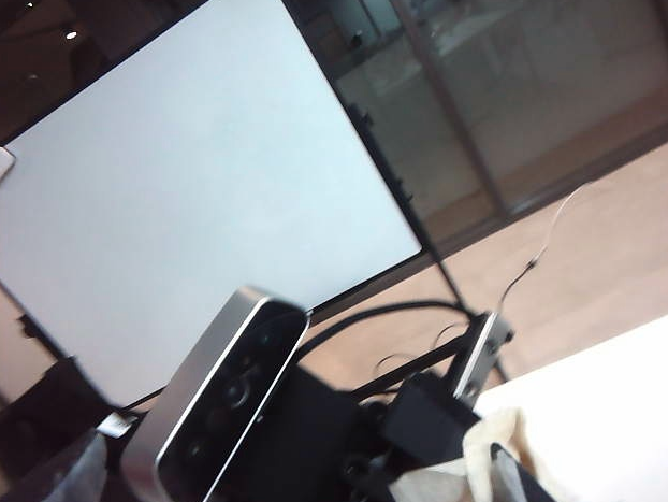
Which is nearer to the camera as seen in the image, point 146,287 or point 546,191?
point 146,287

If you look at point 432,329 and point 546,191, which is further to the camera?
point 546,191

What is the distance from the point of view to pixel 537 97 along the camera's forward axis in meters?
2.52

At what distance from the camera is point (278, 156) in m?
1.23

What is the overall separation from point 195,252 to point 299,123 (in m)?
0.45

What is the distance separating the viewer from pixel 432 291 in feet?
8.05

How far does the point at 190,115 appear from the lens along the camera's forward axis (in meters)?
1.21

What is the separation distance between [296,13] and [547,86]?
1.83 meters

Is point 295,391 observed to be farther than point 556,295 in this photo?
No

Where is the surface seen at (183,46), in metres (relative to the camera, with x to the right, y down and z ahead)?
(-0.355, -0.481, 1.159)

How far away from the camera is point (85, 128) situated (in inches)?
48.61

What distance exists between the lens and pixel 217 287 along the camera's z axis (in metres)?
1.36

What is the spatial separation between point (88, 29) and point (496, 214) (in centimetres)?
221.3

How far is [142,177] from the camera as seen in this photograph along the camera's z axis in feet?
4.16

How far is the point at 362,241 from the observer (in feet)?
4.28

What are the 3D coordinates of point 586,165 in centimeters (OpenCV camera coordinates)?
(135.3, -46.0, 260.8)

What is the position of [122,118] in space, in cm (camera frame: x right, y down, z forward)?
(-52.2, -32.7, 122.2)

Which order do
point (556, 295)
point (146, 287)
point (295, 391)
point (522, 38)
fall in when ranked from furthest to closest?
point (522, 38)
point (556, 295)
point (146, 287)
point (295, 391)

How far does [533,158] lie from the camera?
263.3 centimetres

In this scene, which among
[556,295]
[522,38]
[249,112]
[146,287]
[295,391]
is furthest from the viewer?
[522,38]

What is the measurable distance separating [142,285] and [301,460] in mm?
1303

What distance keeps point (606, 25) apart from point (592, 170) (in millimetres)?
712

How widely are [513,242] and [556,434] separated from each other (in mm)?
1995
